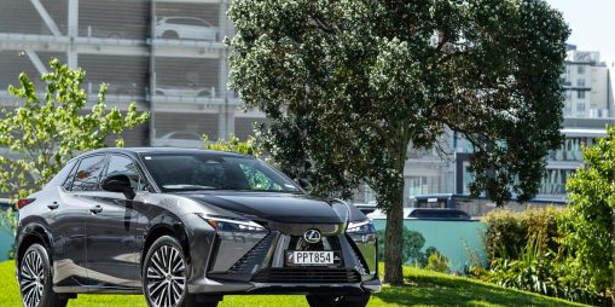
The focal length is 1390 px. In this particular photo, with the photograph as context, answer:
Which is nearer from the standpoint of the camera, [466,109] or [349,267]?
[349,267]

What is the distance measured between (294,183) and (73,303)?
33.4 ft

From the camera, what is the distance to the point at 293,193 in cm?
1190

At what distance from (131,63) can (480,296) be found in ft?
150

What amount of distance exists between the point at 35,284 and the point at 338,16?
15.9 meters

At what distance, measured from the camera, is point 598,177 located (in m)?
32.1

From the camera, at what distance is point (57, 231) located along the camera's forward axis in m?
12.6

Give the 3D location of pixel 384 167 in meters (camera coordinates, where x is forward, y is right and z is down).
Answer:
(27.82, 1.55, 0.28)

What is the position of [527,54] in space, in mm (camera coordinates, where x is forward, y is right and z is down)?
(28498, 4519, -2024)

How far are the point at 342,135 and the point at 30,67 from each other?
4247 centimetres

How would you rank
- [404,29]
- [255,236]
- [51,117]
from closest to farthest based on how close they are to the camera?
[255,236]
[404,29]
[51,117]

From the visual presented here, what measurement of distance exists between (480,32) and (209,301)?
18.0 meters

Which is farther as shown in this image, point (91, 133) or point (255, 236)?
point (91, 133)

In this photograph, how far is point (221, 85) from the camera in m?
72.3

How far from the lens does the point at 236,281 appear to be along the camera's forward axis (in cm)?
1073

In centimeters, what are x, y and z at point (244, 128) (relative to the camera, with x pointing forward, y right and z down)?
(7290, -329, -130)

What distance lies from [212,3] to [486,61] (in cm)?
4541

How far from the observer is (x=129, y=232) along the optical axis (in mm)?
11625

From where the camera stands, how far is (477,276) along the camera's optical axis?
35926 mm

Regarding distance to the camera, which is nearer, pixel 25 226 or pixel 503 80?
pixel 25 226

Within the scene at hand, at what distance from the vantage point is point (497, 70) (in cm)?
2782

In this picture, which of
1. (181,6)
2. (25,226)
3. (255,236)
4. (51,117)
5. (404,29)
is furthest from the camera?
(181,6)

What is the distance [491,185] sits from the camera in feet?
96.4
